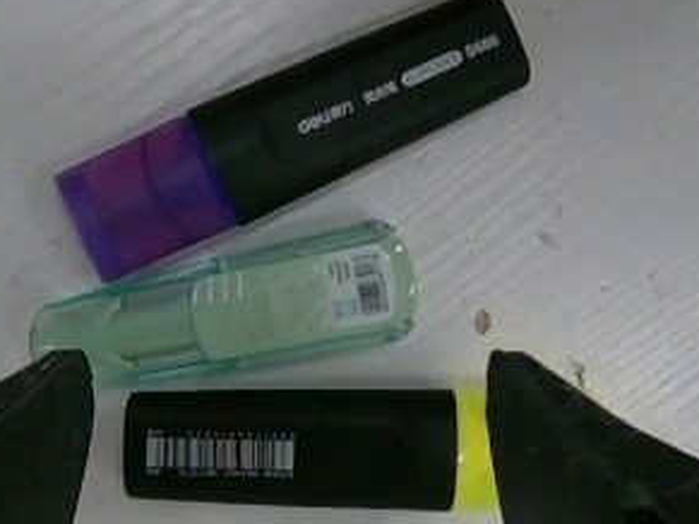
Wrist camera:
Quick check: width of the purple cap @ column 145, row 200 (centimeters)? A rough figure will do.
About 3 centimeters across.

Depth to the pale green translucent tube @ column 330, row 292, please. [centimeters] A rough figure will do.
Roughly 20 centimeters from the viewpoint.

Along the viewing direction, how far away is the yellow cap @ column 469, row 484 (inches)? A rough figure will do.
Around 8 inches.

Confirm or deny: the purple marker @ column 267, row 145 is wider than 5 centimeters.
no

